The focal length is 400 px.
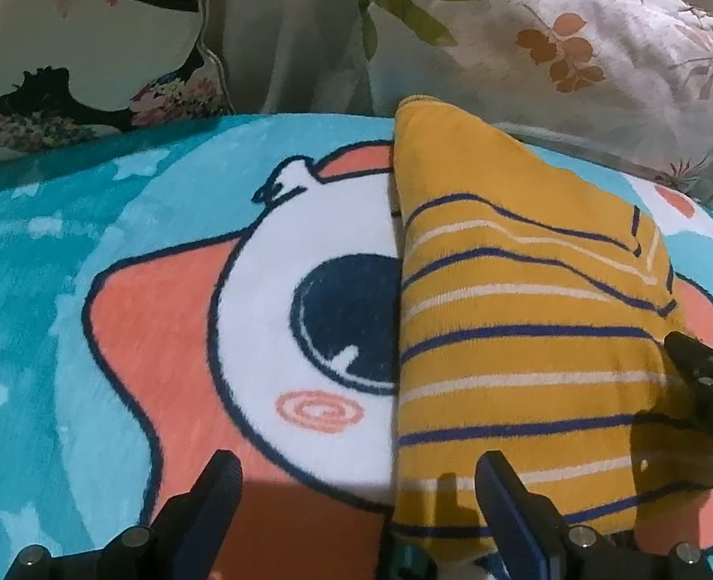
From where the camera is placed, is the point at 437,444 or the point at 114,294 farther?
the point at 114,294

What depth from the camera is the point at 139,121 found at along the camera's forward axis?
1.039 feet

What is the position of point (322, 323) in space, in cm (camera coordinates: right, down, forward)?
(-2.0, 2.0, 23.2)

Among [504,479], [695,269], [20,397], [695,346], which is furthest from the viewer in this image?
[695,269]

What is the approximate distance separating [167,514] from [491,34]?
1.148ft

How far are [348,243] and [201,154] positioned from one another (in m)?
0.165

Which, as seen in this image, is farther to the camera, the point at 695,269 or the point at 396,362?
the point at 695,269

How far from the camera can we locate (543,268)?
178 mm

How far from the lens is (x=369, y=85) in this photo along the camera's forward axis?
1.194ft

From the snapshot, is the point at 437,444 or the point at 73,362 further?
the point at 73,362

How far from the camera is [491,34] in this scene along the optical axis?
0.836 ft

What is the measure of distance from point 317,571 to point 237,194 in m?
0.257

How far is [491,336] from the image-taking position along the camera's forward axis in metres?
0.160

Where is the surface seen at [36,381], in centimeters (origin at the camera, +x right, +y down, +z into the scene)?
(-22.0, 5.2, 20.0)

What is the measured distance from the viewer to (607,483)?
135 mm

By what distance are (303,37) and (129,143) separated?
0.635 feet

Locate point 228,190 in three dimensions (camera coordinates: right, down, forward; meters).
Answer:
(-0.098, -0.079, 0.289)

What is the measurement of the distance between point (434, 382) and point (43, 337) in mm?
264

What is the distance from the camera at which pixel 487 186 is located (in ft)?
0.740

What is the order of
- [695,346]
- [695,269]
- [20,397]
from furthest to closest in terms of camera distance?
[695,269] > [20,397] > [695,346]

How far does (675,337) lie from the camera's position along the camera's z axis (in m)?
0.155

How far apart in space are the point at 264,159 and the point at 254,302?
0.447 feet

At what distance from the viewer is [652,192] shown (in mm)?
335
